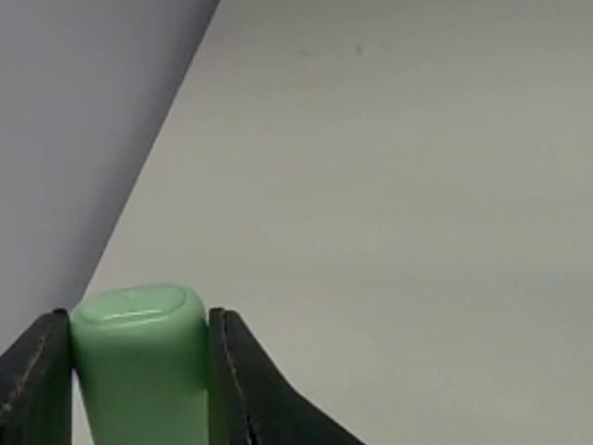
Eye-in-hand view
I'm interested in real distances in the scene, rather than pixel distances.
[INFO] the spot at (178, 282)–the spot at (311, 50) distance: 20.8 cm
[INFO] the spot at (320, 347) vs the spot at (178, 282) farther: the spot at (178, 282)
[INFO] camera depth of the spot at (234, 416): 9.9 cm
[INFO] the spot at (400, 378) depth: 49.6 cm
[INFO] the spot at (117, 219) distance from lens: 74.9 cm
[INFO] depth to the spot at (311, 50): 69.4 cm
